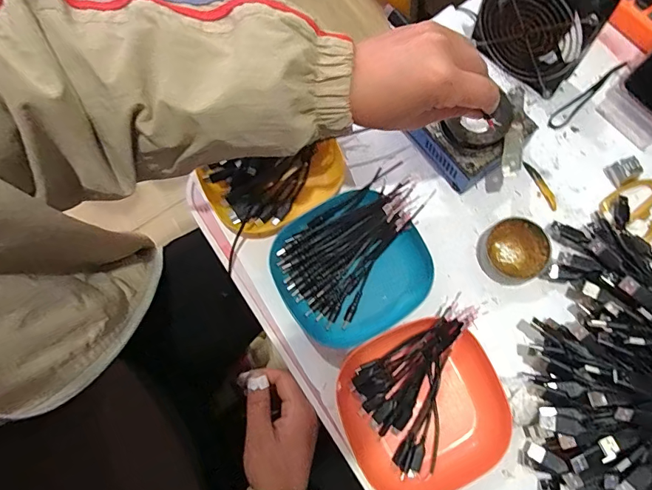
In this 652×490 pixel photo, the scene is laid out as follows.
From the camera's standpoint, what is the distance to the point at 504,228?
40.6cm

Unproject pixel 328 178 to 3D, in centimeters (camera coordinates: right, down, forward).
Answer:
(0.6, -7.2, 46.1)

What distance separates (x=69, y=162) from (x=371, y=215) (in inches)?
9.55

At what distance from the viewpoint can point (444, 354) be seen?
1.245 ft

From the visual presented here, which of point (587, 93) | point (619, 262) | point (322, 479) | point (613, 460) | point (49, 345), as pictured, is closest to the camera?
point (49, 345)

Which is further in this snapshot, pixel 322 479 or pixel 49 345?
pixel 322 479

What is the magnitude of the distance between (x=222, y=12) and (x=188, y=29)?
2.9 cm

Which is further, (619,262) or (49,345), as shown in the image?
(619,262)

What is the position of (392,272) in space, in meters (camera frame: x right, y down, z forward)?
(0.069, 0.027, 0.418)

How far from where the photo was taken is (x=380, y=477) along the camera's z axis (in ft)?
1.200

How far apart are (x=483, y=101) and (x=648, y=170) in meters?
0.274

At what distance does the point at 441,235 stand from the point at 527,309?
0.369 feet

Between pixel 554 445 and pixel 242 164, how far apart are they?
1.318 ft

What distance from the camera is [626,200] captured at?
0.402 metres

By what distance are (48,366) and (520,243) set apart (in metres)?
0.386

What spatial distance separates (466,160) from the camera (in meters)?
0.406

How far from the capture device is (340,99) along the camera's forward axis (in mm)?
295

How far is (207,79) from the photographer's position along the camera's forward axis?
0.281 meters

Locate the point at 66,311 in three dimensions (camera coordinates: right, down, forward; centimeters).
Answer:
(-16.1, 4.3, 28.9)

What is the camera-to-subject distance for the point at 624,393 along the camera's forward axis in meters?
0.335

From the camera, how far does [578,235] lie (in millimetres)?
391

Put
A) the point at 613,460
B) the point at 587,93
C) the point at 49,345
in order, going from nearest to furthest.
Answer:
the point at 49,345 → the point at 613,460 → the point at 587,93

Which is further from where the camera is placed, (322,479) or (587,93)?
(587,93)
